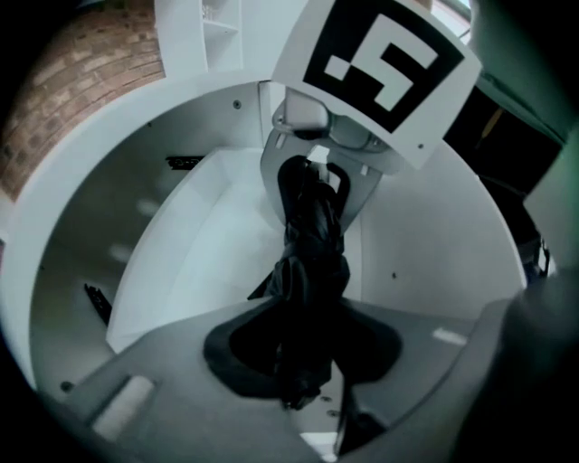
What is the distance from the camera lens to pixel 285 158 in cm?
10.5

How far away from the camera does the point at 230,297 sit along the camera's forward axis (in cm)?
17.4

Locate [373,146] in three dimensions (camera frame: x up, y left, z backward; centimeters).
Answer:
(5.2, -4.9, -6.9)

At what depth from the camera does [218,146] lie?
0.239 meters

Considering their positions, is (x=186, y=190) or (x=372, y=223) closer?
(x=186, y=190)

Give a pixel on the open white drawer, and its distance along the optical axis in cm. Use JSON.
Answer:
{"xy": [200, 245], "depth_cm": 21.0}

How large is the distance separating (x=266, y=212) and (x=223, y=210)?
0.284 ft

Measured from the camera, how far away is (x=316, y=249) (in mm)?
117

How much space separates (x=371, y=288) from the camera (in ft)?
0.624

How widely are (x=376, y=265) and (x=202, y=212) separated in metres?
0.318

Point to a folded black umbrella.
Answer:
(309, 263)

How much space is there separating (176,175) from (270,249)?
39.2cm

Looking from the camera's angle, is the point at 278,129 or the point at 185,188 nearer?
the point at 278,129

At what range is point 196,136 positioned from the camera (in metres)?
0.241

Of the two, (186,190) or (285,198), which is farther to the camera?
(186,190)

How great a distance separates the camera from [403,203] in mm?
156

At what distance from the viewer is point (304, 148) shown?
0.094 meters

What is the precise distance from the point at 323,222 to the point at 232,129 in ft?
0.888

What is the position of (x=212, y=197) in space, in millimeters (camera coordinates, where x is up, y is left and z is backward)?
(66, 164, -245)
